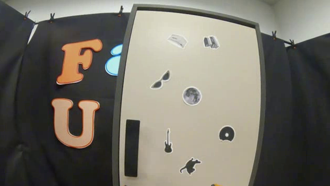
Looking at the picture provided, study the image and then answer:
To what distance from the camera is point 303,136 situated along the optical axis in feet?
2.471

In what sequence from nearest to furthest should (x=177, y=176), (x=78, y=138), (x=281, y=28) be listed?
(x=177, y=176)
(x=78, y=138)
(x=281, y=28)

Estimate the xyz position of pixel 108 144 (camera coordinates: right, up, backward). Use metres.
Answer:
(-0.293, -0.296, -0.811)

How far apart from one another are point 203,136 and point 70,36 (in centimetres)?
100.9

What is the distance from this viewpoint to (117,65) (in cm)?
88.4

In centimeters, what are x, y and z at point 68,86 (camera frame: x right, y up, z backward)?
(-52.8, 5.9, -84.6)

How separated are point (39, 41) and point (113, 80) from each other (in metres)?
0.666

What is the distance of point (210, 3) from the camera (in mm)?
1205

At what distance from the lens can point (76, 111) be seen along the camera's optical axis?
0.827 m

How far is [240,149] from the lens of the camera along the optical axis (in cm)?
36.5

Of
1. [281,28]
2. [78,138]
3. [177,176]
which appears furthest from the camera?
[281,28]

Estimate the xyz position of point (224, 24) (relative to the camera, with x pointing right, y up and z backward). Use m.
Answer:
(0.157, 0.220, -0.414)

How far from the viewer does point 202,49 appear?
1.299 feet

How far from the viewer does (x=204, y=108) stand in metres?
0.373

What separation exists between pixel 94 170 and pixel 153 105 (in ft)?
2.305

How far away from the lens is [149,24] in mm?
397

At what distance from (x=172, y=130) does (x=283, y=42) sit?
4.125ft

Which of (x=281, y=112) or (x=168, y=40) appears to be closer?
(x=168, y=40)

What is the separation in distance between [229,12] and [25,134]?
5.870ft

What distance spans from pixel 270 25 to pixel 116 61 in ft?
4.596

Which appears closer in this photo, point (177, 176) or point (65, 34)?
point (177, 176)

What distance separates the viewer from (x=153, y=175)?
0.341 m

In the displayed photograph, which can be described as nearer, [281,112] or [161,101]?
[161,101]
